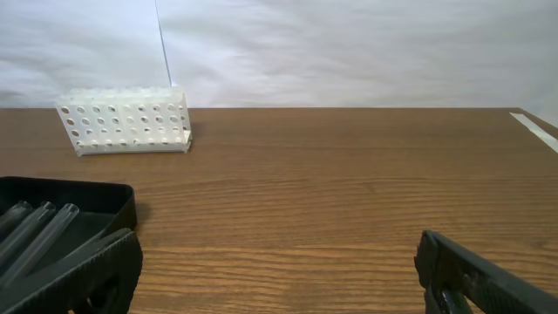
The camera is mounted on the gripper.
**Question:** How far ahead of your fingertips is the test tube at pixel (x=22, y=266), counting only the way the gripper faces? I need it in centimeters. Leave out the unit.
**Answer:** 11.6

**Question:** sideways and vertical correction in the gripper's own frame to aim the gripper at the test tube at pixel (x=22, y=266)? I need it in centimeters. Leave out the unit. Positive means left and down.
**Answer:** [25.2, 14.9]

